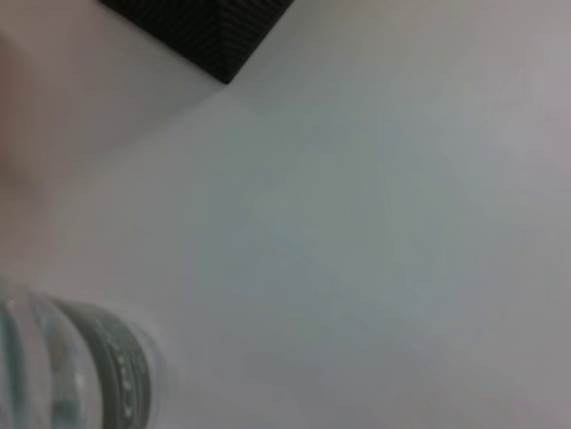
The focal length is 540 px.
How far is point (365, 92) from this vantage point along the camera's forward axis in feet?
0.72

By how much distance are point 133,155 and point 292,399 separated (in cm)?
10.9

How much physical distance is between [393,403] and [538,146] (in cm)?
11.5

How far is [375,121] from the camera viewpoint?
0.714ft

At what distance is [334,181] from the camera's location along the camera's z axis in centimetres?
21.1

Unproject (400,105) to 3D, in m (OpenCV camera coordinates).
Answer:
(0.049, -0.045, 0.220)

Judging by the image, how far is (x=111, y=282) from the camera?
0.20 metres

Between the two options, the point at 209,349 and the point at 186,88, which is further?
the point at 186,88

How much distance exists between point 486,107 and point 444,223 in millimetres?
52

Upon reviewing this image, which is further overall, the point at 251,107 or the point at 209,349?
the point at 251,107

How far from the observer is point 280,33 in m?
0.23

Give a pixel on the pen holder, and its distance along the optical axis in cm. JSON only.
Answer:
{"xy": [206, 27], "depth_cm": 18.4}

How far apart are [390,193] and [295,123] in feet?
0.15

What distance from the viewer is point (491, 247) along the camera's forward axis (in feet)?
0.68

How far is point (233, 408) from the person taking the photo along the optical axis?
7.53 inches

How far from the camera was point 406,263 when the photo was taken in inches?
8.06

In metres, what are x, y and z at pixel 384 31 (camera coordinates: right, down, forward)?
(0.044, -0.077, 0.228)
